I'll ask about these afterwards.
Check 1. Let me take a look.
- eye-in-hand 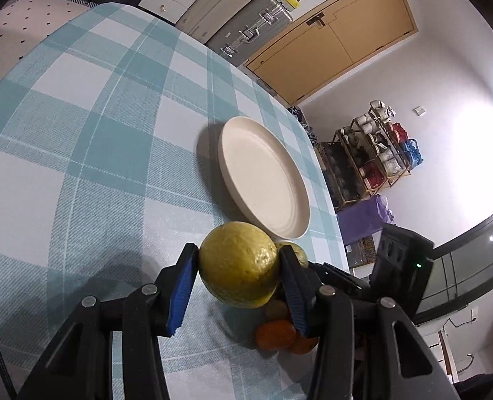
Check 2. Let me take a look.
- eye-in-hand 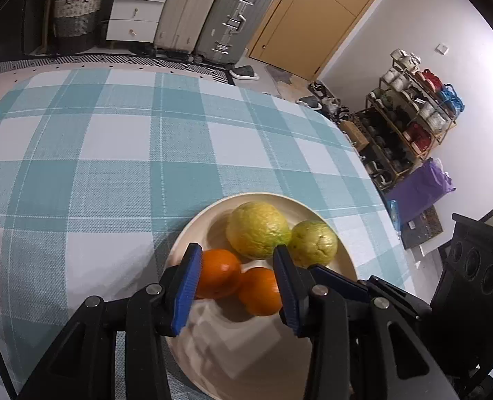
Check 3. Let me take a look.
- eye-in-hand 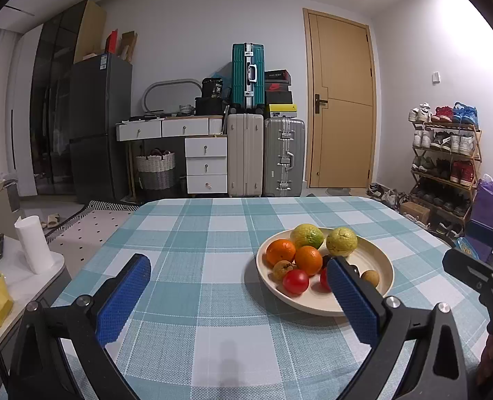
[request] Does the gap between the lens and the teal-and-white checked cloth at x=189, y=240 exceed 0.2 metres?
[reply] yes
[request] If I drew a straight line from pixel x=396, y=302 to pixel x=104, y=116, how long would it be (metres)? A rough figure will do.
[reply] 1.93
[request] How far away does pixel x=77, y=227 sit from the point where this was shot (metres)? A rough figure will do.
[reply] 1.20
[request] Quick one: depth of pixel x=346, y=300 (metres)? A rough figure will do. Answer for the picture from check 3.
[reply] 0.09
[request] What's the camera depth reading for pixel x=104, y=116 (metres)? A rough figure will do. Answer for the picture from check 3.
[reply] 1.36
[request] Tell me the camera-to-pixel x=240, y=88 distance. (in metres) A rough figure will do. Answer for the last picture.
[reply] 1.55
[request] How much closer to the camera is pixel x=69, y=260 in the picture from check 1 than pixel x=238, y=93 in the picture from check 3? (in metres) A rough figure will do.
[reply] 1.47
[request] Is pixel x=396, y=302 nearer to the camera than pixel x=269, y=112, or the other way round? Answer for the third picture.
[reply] pixel x=396, y=302
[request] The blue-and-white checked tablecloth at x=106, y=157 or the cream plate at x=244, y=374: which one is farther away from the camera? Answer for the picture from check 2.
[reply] blue-and-white checked tablecloth
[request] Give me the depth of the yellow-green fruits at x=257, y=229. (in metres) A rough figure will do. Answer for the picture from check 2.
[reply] 0.15
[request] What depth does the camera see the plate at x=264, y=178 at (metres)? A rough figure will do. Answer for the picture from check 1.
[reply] 0.32
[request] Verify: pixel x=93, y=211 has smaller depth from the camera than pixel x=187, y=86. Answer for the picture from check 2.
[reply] yes
